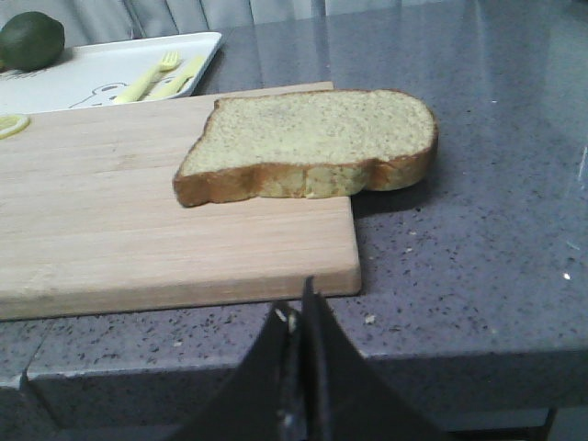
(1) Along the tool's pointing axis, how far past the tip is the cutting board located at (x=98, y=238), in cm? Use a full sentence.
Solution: Measured along the approach axis, the fingertips are short of the cutting board located at (x=98, y=238) by 11.1 cm.
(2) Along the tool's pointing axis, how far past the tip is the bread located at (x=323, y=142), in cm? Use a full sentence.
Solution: Measured along the approach axis, the fingertips are short of the bread located at (x=323, y=142) by 15.3 cm.
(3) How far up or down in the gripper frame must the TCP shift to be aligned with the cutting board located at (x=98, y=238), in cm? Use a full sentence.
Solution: For the arm to point straight at the cutting board located at (x=98, y=238), its up/down shift in the gripper's own frame is 2.3 cm down.
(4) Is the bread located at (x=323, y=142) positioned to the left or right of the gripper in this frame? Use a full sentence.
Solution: From the hand's current position, the bread located at (x=323, y=142) is to the right.
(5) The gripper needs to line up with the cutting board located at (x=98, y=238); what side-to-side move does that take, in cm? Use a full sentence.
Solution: In the left-right direction, the cutting board located at (x=98, y=238) is displaced from the claw by 10.1 cm left.
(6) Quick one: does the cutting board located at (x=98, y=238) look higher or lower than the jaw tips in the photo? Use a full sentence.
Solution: The cutting board located at (x=98, y=238) is higher in the photo.
